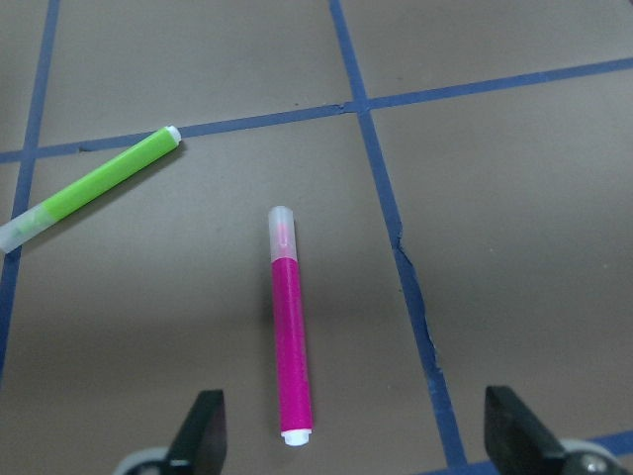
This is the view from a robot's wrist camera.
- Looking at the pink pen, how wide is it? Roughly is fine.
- 15 mm
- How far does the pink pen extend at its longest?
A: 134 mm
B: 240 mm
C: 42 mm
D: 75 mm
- A
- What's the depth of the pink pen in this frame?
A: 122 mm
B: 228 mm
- B
